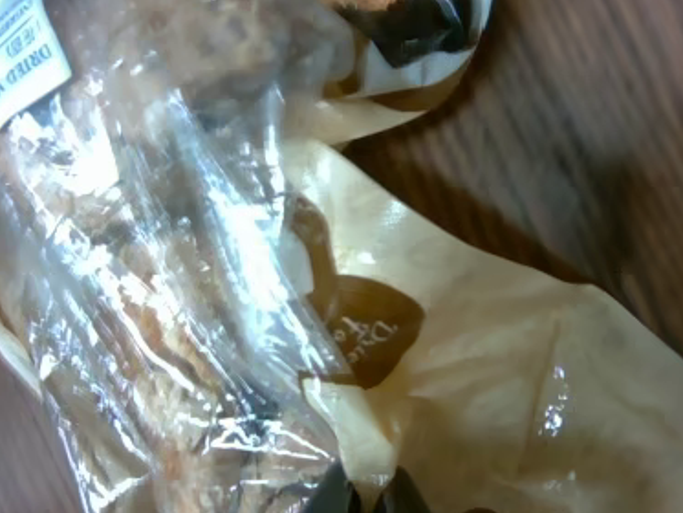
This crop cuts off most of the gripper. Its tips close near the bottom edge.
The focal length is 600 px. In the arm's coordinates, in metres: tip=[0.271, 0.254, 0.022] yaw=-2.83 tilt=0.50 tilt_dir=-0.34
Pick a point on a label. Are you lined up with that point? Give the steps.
Label: pixel (2, 63)
Going straight down, the gripper lands at: (405, 453)
Gap right in the picture ~ -0.092 m
Gap up in the picture ~ 0.077 m
Picture right, in the arm's axes = (cos(yaw), sin(yaw)) = (cos(-2.83), sin(-2.83)) = (-0.952, -0.307)
Picture up, in the arm's axes = (-sin(yaw), cos(yaw)) = (0.307, -0.952)
Move = gap right * picture right + gap up * picture up = -0.092 * (-0.952, -0.307) + 0.077 * (0.307, -0.952) = (0.111, -0.045) m
Goal = tip + move = (0.271, 0.254) + (0.111, -0.045) = (0.382, 0.209) m
Length of the move = sqrt(0.111**2 + (-0.045)**2) = 0.120 m
Lined up (within 0.02 m)? 0.120 >= 0.02, so no
